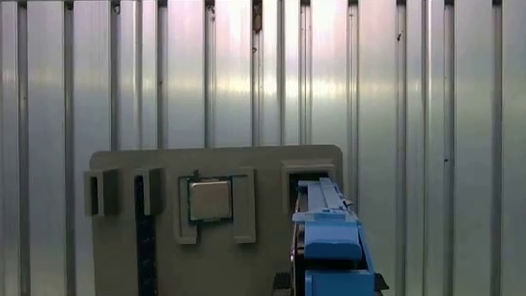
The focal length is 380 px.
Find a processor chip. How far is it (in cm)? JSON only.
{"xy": [209, 201], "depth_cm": 30.3}
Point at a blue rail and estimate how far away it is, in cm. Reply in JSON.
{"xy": [333, 292], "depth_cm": 11.6}
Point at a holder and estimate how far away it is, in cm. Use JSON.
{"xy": [120, 292], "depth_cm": 31.4}
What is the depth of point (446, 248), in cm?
32.1
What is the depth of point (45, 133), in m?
0.32
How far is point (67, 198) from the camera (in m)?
0.32
